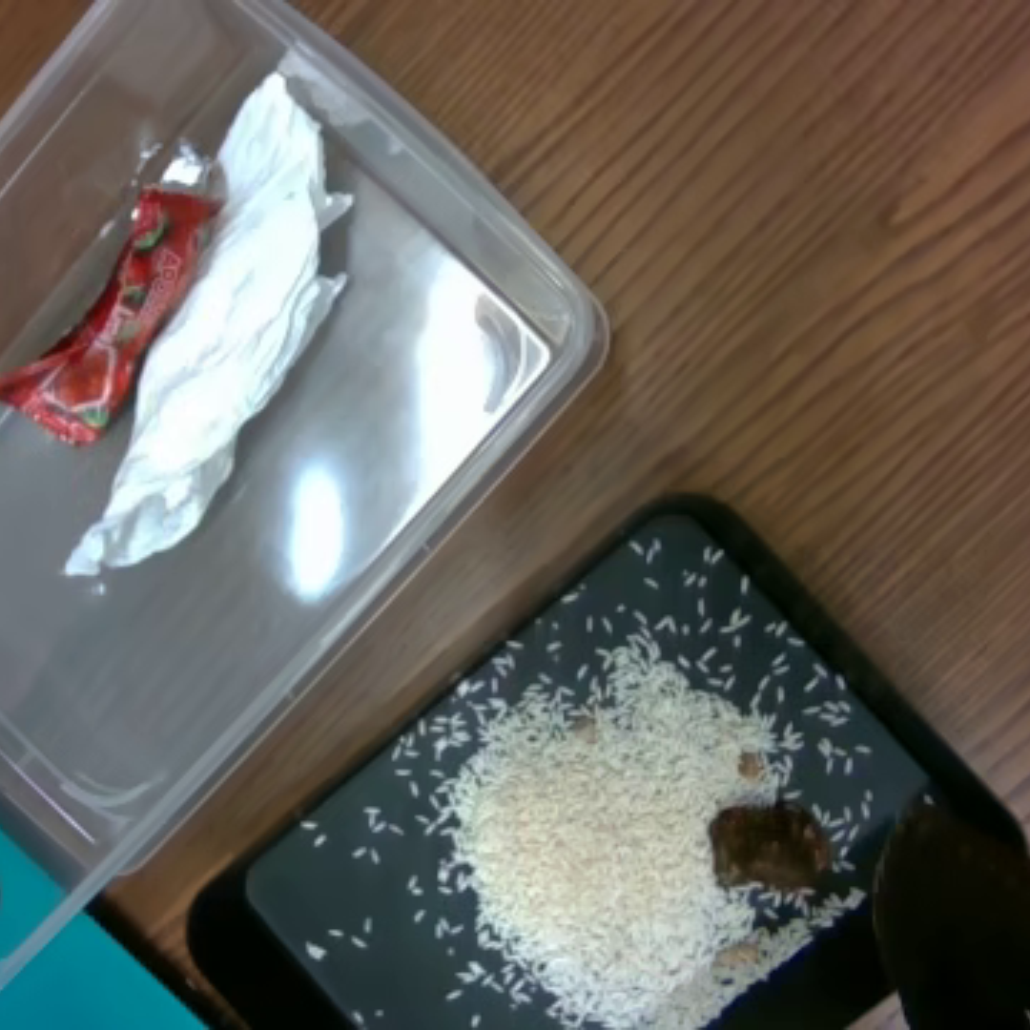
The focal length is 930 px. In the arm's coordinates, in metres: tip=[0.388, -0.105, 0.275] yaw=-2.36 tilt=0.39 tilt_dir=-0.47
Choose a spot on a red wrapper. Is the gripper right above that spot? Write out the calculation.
Red wrapper: at (72, 387)
Spot straight below the gripper: (523, 554)
Gap right in the image ≈ -0.180 m
Gap up in the image ≈ 0.066 m
Image right, in the arm's axes = (cos(yaw), sin(yaw)) = (cos(-2.36), sin(-2.36)) = (-0.710, -0.704)
Image up, in the arm's axes = (-sin(yaw), cos(yaw)) = (0.704, -0.710)
Move = gap right × image right + gap up × image up = -0.180 × (-0.710, -0.704) + 0.066 × (0.704, -0.710) = (0.174, 0.080) m
Goal = tip + move = (0.388, -0.105) + (0.174, 0.080) = (0.562, -0.025) m
Distance to move = √(0.174² + 0.080²) = 0.192 m
Lined up (within 0.02 m)? 0.192 ≥ 0.02, so no
